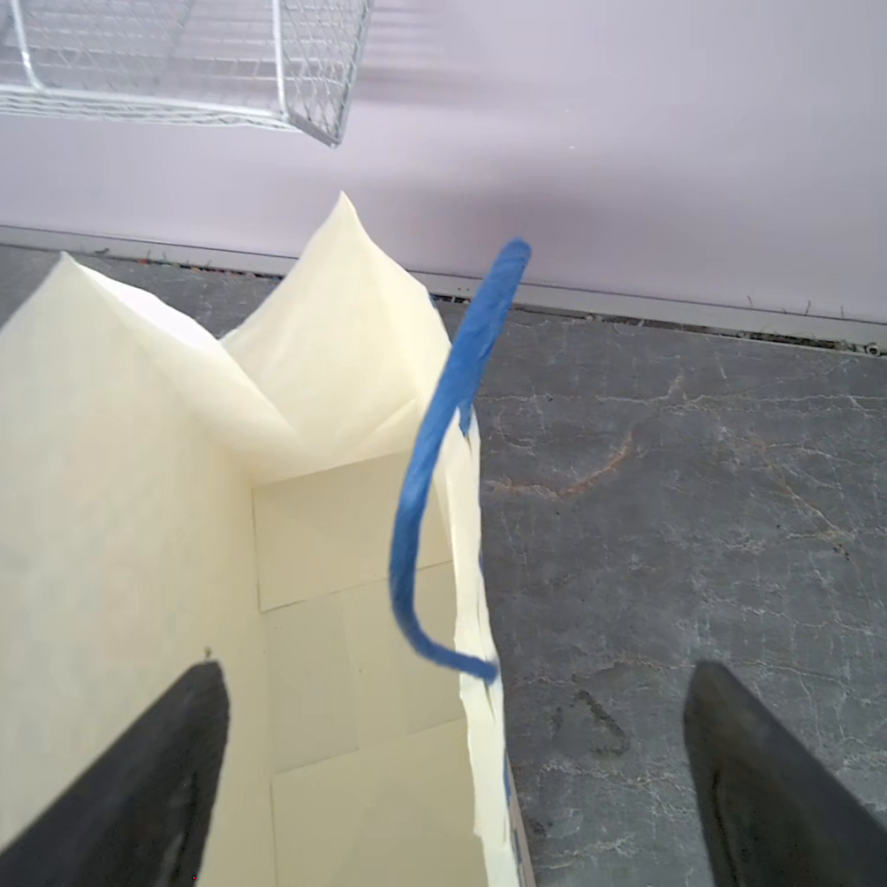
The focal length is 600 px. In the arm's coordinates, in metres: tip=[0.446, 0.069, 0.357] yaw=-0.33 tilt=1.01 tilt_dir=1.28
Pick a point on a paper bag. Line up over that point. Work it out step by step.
Paper bag: at (365, 767)
Where the gripper would land: (487, 728)
Offset right in the image ≈ -0.073 m
Offset up in the image ≈ -0.019 m
Image right, in the arm's axes = (cos(yaw), sin(yaw)) = (cos(-0.33), sin(-0.33)) = (0.946, -0.324)
Image up, in the arm's axes = (-sin(yaw), cos(yaw)) = (0.324, 0.946)
Move = offset right · image right + offset up · image up = -0.073 · (0.946, -0.324) + (-0.019) · (0.324, 0.946) = (-0.075, 0.006) m
New position = tip + move = (0.446, 0.069) + (-0.075, 0.006) = (0.371, 0.075) m
Length of the move = √((-0.075)² + 0.006²) = 0.075 m
Lined up before moving (within 0.02 m)? 0.075 ≥ 0.02, so no
